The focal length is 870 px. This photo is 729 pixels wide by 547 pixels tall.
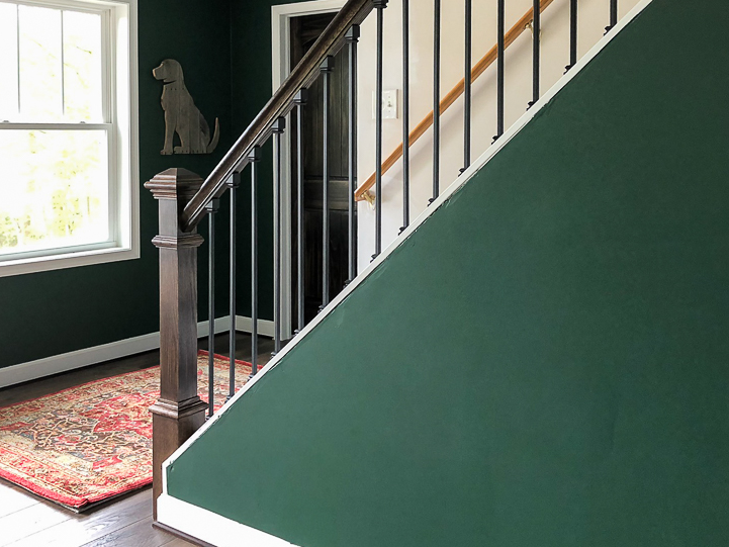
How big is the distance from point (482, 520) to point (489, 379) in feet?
1.12

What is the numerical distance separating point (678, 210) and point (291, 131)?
3.41m

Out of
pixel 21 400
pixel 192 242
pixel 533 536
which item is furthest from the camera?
pixel 21 400

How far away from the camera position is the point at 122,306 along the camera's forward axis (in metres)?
5.00

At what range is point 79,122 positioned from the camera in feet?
15.5

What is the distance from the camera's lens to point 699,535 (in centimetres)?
183

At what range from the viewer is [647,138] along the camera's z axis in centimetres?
180

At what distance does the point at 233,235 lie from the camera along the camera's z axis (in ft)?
8.31

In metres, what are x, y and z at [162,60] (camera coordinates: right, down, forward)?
(-1.20, -1.26, 5.08)

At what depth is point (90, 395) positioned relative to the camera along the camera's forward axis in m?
4.22

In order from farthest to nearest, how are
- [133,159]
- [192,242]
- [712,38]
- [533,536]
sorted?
[133,159] > [192,242] > [533,536] > [712,38]

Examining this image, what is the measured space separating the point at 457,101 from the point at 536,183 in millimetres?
1440

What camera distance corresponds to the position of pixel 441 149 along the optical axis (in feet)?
11.0

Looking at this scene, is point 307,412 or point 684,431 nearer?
point 684,431

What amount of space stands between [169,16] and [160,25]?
98mm

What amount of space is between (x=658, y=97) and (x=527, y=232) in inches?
15.3

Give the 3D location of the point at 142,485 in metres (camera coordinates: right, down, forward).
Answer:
(-0.81, 0.78, 3.18)

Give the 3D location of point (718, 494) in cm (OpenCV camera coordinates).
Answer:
(70, 44, 180)

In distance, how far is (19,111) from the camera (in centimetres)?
439

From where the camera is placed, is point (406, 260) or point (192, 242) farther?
point (192, 242)

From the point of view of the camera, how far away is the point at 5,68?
14.1ft

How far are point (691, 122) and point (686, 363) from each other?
0.48 metres

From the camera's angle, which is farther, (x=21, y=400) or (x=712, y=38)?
(x=21, y=400)
